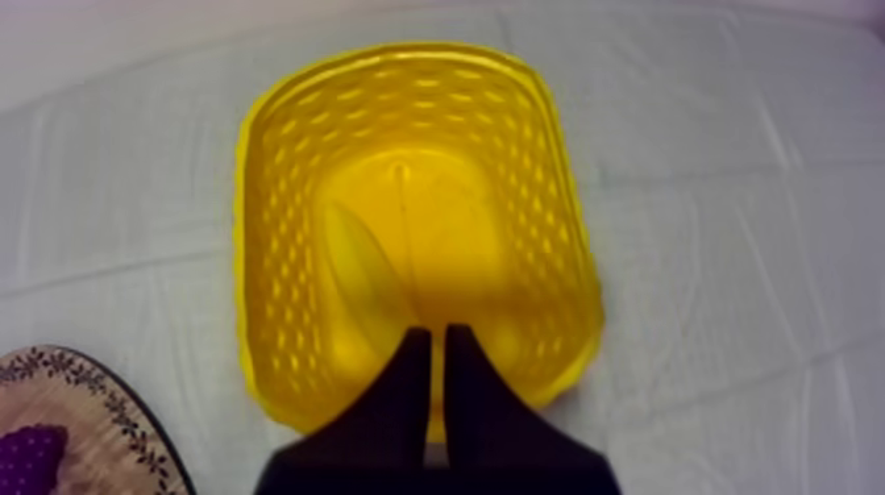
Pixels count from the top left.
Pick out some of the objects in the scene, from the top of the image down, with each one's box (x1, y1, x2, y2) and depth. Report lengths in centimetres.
- yellow plastic basket: [234, 42, 603, 441], 36.8 cm
- round patterned plate: [0, 346, 195, 495], 29.8 cm

